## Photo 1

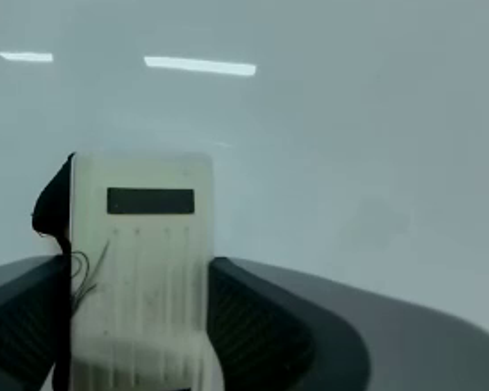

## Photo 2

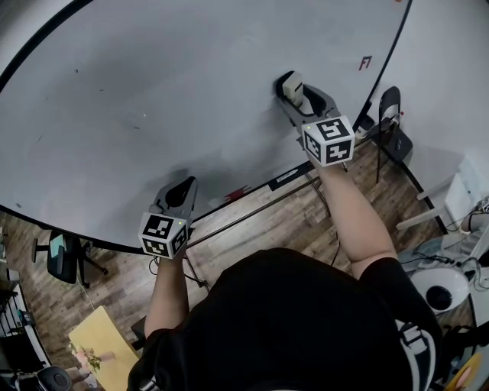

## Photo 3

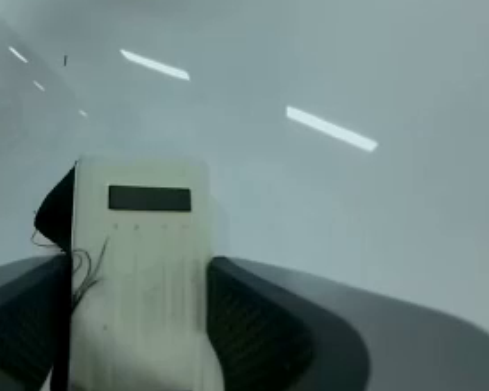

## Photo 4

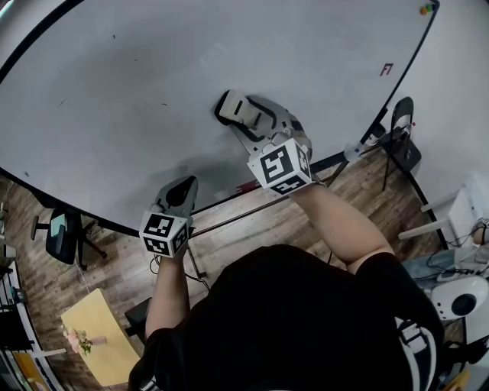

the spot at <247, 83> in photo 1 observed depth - 5.5 inches.
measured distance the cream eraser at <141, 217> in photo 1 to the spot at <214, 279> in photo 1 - 1.3 inches.
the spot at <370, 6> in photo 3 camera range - 6.6 inches.
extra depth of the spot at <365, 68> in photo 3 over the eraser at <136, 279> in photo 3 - 2.5 inches.
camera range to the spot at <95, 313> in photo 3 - 3.3 inches.
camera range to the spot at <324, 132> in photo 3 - 5.8 inches.
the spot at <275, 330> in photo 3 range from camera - 3.0 inches.
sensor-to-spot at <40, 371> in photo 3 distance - 2.7 inches.
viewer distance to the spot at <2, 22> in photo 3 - 6.1 inches.
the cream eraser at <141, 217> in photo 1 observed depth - 3.5 inches.
